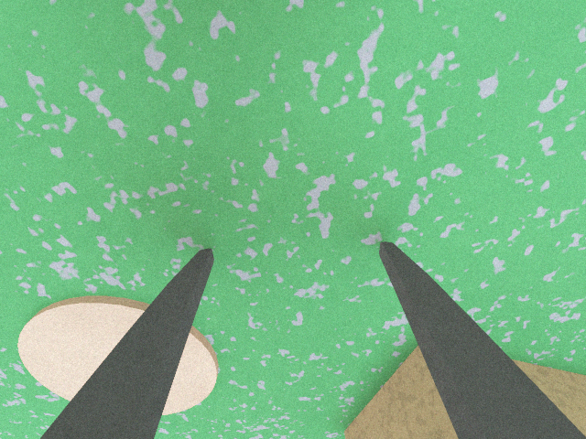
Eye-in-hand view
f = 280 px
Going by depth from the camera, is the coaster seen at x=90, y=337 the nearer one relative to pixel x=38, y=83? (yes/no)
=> no
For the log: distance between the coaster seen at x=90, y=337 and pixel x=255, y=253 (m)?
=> 0.087 m or so.
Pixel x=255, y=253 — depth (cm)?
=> 11.1 cm or so.
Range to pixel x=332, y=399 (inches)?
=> Roughly 6.5 in from the viewpoint.
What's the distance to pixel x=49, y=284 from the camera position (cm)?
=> Depth: 11.7 cm.
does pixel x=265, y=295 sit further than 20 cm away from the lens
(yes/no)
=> no
